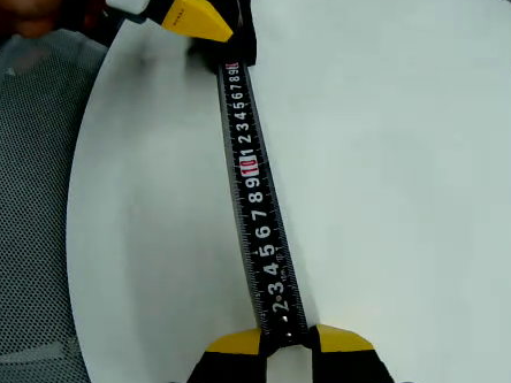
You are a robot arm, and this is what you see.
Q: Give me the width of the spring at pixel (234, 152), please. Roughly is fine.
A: Not in frame.
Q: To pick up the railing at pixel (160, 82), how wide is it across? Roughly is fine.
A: No railing in view.
